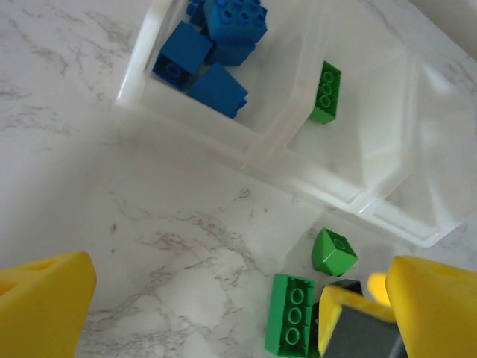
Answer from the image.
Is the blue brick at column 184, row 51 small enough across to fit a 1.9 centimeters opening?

No

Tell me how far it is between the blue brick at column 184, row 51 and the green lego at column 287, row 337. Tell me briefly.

I get 25.4 centimeters.

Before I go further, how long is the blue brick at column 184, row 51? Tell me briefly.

4.8 centimeters, roughly.

